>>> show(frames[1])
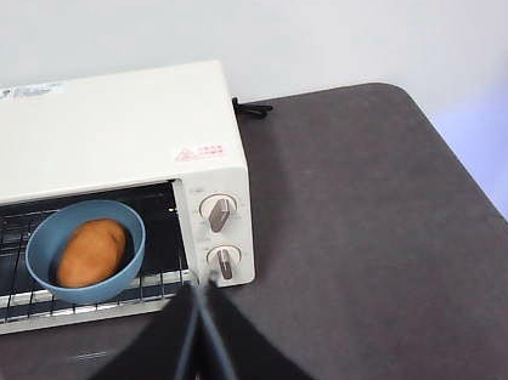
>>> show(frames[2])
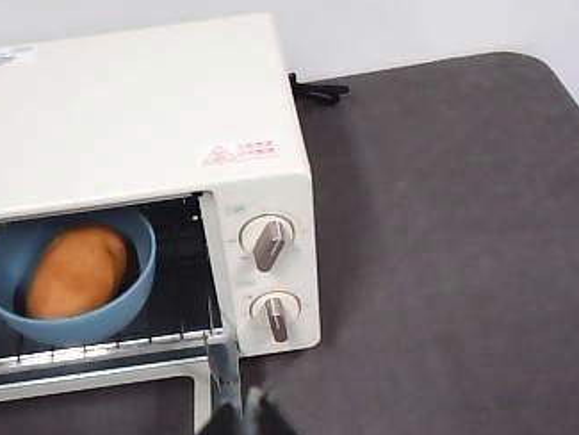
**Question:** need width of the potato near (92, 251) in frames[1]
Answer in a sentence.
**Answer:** Width-wise, the potato near (92, 251) in frames[1] comes in at 2.4 inches.

